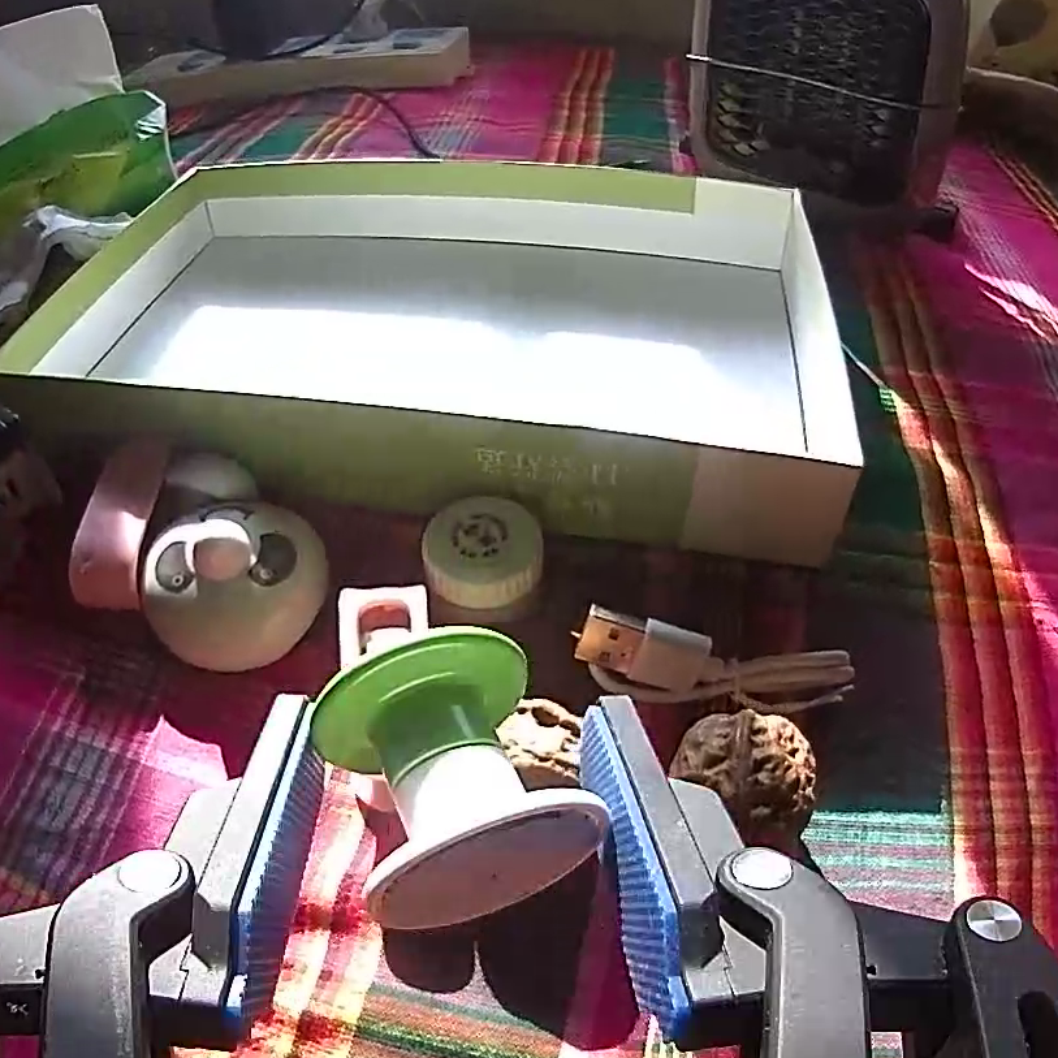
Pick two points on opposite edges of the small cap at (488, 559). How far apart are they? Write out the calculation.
Actual span ~ 2.6 cm
Edge pixels: (422, 559), (543, 559)
Apparent span = 543 - 422 = 121 px
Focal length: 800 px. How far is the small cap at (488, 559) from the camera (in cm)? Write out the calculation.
Distance = focal length * actual span / apparent span = 800 * 2.6 / 121 = 17.2 cm
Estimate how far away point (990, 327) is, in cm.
25.1
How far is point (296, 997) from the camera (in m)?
0.13
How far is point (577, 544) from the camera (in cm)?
19.6
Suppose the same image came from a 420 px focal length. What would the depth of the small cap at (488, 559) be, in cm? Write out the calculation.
Distance = focal length * actual span / apparent span = 420 * 2.6 / 121 = 9.0 cm
